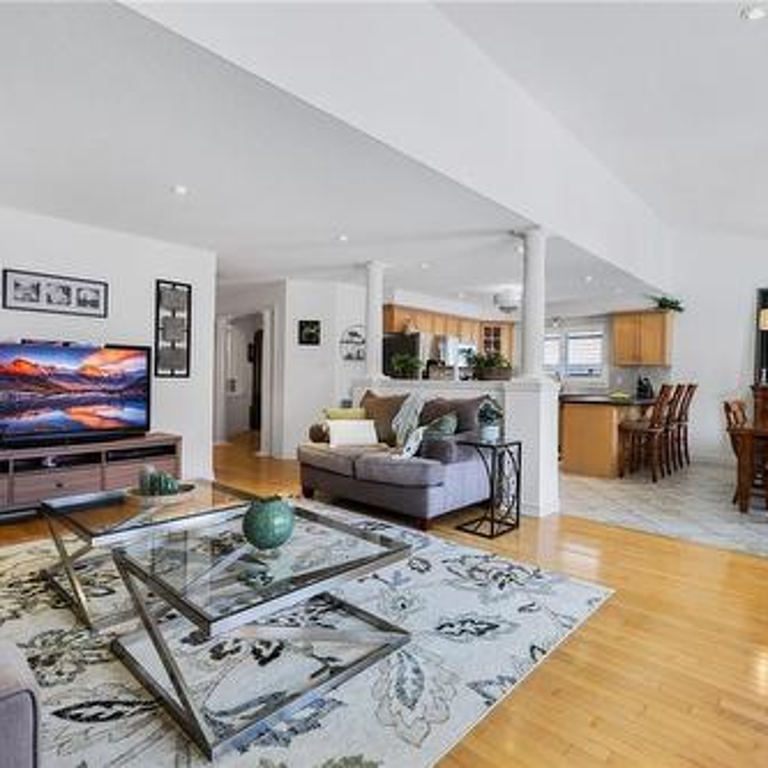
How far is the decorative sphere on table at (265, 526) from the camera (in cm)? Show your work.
Edges: (268, 496), (268, 550)
True size: about 21.4 cm
Size in the image = 550 - 496 = 54 px
Focal length: about 510 px
Distance from the camera = focal length * true size / size in the image = 510 * 21.4 / 54 = 202.1 cm
